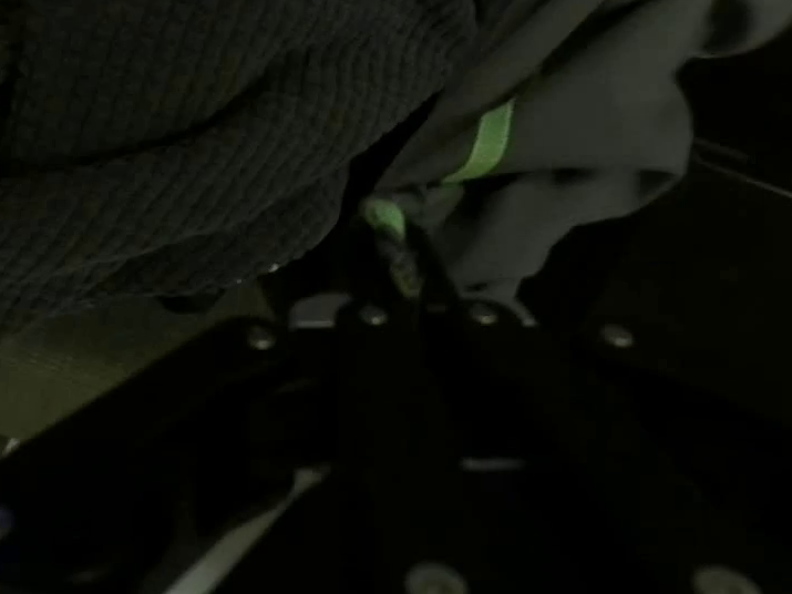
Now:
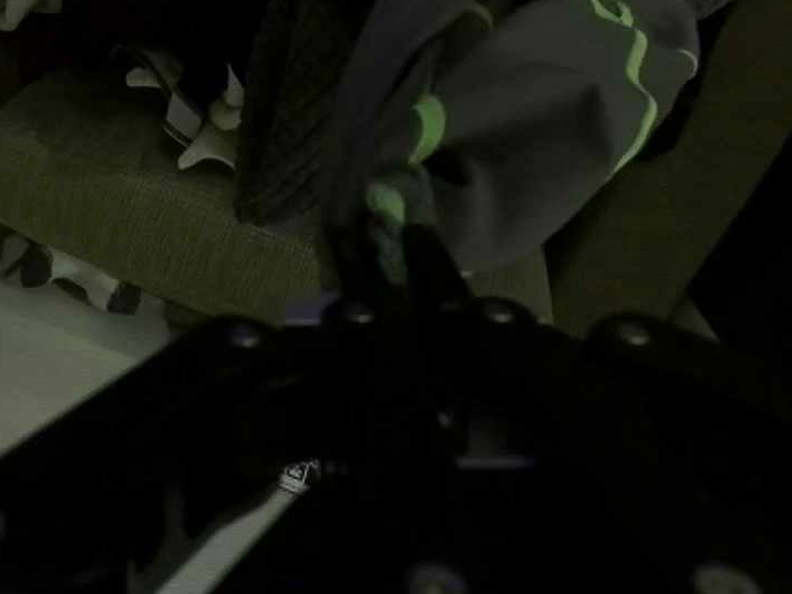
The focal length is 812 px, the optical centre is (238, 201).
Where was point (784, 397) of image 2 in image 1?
on the gripper
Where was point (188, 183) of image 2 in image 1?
out of view
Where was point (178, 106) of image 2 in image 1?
out of view
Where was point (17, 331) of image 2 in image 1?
out of view
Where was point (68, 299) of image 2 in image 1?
out of view
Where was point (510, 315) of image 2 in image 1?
on the gripper
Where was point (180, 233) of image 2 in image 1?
out of view
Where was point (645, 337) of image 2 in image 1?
on the gripper
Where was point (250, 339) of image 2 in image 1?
on the gripper
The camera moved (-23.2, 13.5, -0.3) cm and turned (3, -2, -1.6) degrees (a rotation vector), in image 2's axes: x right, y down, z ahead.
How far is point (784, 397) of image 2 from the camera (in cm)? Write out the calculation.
Match in image 1: it moves with the camera, so can't triangulate
Depth ≈ 10.7 cm
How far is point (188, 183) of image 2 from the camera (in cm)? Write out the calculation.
Match in image 1: out of view, so can't triangulate
Depth ≈ 73.5 cm
